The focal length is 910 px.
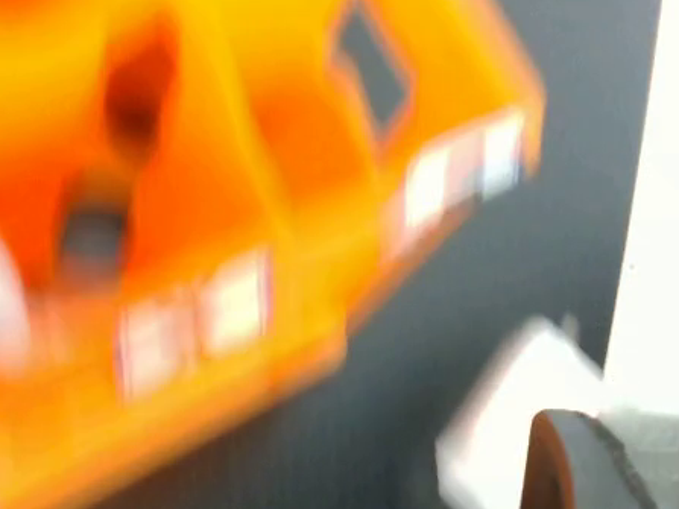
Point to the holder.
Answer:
(239,178)

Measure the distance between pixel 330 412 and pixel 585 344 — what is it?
13.2 centimetres

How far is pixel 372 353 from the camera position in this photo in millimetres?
379

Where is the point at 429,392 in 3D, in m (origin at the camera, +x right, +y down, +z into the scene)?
(0.037, 0.057, 0.379)

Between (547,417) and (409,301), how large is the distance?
28.8 centimetres

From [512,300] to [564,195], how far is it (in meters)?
0.08

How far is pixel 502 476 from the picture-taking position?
1.201 ft

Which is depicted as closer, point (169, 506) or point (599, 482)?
point (599, 482)

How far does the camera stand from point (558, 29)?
0.54m

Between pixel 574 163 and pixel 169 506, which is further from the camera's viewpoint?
pixel 574 163

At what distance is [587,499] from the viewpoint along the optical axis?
89mm

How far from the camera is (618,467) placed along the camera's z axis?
97 millimetres

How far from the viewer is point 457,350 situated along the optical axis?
1.296 ft

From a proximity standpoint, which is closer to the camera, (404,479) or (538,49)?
(404,479)

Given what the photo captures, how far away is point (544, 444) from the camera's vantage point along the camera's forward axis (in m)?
0.11

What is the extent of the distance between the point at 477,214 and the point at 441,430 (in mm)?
114

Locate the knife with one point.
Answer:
(663, 441)

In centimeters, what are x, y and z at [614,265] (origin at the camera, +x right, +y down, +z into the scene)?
(13.2, 0.5, 45.2)

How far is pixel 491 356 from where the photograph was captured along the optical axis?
400mm
